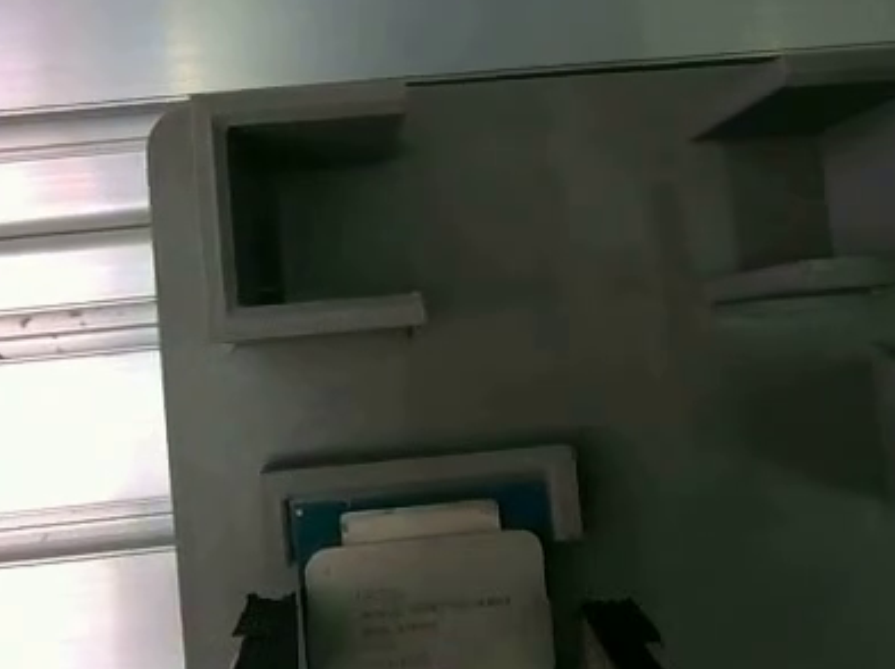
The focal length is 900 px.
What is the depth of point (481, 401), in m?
0.17
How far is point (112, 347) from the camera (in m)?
0.18
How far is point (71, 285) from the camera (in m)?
0.18
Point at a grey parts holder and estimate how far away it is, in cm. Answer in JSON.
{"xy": [859, 180], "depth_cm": 16.9}
